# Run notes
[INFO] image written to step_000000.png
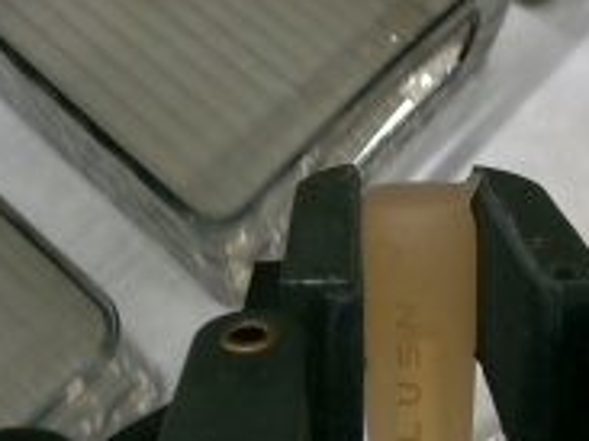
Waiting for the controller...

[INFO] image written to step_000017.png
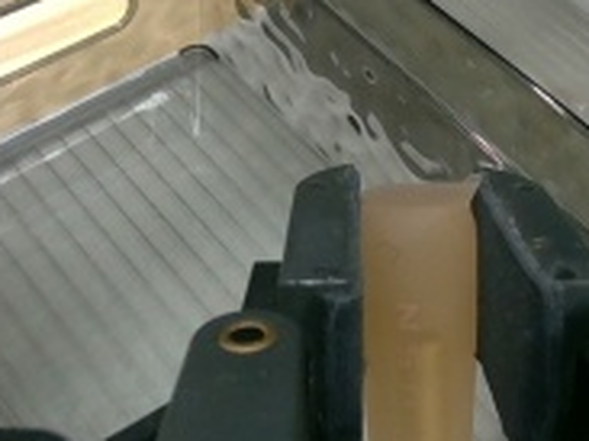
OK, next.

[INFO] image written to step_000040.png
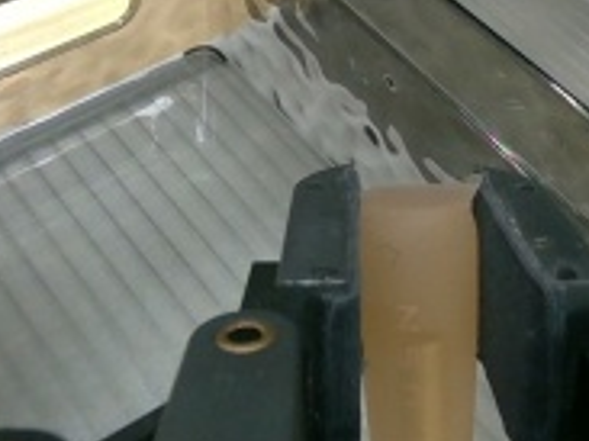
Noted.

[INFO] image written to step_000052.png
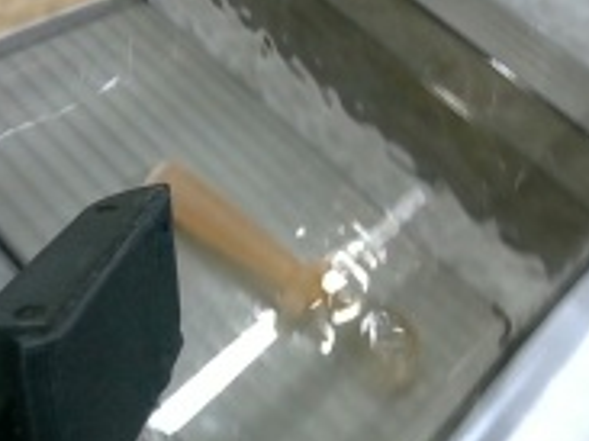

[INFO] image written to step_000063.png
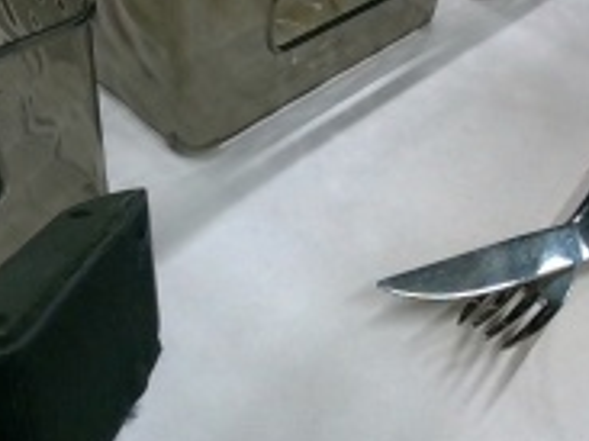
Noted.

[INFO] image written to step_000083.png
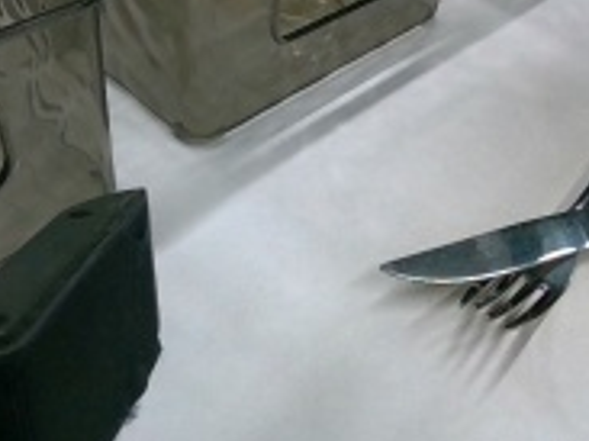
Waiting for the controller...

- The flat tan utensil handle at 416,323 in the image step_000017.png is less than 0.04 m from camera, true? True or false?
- False
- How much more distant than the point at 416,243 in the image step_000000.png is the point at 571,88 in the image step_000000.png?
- 0.186 m
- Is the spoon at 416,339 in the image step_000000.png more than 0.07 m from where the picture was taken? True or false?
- True
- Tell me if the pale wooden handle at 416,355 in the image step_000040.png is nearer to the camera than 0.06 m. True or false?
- False
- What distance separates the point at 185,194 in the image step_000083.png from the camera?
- 0.238 m
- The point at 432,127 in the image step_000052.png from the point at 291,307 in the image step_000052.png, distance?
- 0.089 m
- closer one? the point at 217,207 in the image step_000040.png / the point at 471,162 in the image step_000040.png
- The point at 471,162 in the image step_000040.png
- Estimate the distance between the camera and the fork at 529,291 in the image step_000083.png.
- 0.222 m
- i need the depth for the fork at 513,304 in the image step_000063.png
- 0.221 m
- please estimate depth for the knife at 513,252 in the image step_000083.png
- 0.223 m
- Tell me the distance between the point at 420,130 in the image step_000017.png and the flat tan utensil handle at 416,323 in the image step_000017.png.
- 0.154 m
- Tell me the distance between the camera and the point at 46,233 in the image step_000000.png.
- 0.253 m
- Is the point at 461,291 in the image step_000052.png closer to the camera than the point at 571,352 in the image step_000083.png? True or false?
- False
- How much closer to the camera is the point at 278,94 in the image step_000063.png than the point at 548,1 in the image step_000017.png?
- 0.102 m
